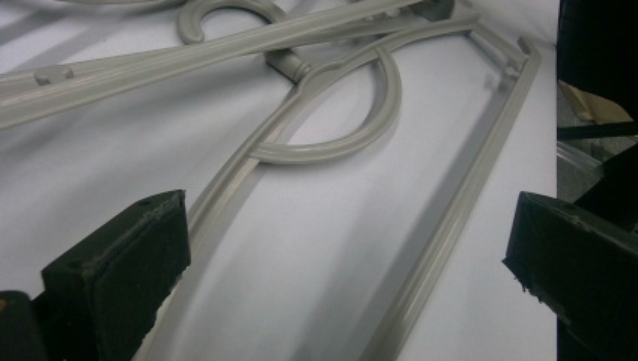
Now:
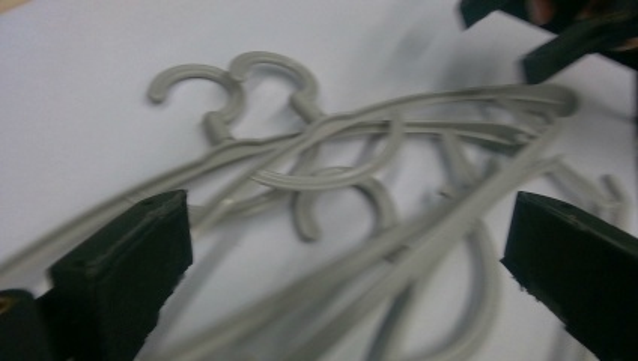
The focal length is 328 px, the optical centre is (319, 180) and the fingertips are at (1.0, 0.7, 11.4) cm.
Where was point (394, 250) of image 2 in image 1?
[281, 50]
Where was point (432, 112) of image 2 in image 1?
out of view
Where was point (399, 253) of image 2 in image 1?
[286, 56]
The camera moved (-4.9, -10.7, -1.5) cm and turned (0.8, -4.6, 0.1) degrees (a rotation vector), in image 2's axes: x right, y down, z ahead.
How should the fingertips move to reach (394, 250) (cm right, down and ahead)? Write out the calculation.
Same point in image 1: (281, 50)
Lens distortion: small
Without the rotation = (281, 50) rotated by (-0.8, 4.6, -0.1) degrees = (307, 56)
Parallax in y = 56 - 250 = -194 px
Pixels from centre = 56 - 180 = -124 px
Depth = (focal length * move down - pixels from centre * move ahead) / parallax = (328 * (-10.7) - (-124) * (-1.5)) / (-194) = (-3509.6 - 186) / (-194) = -3695.6 / (-194) = 19.0 cm
Right of the camera = (x - centre x) * depth / focal length = (394 - 319) * 19.0 / 328 = 4.3 cm
Down from the camera = (y - centre y) * depth / focal length = (250 - 180) * 19.0 / 328 = 4.1 cm
Offset = (right, down, depth) - fingertips = (4.3, 4.1, 19.0) - (1.0, 0.7, 11.4) = (3.3, 3.4, 7.6) cm
Between the fingers? no
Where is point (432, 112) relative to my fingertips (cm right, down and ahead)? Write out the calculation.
Same point in image 1: out of view, so can't triangulate
Estimated depth ≈ 27.8 cm
Right of the camera ≈ 9.7 cm
Down from the camera ≈ -5.9 cm
Offset = (right, down, depth) - fingertips = (9.7, -5.9, 27.8) - (1.0, 0.7, 11.4) = (8.7, -6.6, 16.4) cm
Between the fingers? no
